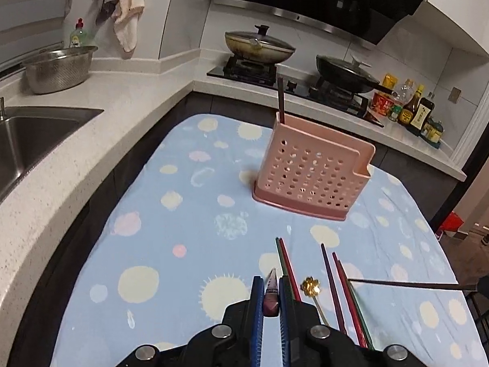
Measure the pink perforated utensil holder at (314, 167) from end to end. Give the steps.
Real size ≈ 15.9 cm
Opposite edges: (301, 213), (329, 128)
Size in the image = √((329 − 301)² + (213 − 128)²) = 89 px
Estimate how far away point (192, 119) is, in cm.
60.1
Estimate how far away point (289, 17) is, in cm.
97.2
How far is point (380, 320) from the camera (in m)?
0.32
